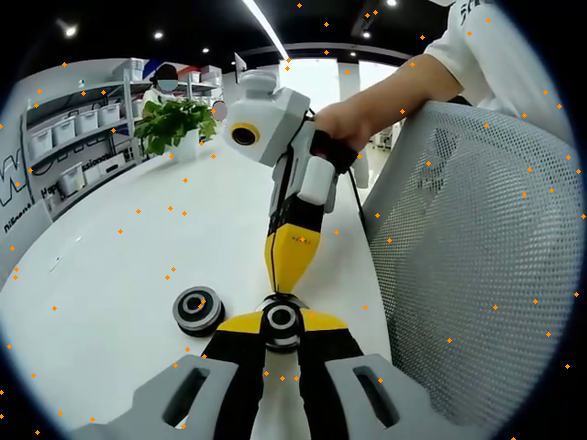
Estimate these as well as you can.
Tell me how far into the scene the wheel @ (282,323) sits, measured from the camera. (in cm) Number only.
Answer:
12.4
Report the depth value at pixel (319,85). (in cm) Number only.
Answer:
434.4
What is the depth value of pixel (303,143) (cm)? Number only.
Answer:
14.0
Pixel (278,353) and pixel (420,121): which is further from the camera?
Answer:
pixel (420,121)
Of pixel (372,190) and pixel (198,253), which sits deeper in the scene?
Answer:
pixel (372,190)
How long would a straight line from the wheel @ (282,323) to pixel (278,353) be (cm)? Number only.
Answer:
2.4
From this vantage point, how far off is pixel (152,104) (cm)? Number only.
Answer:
55.1
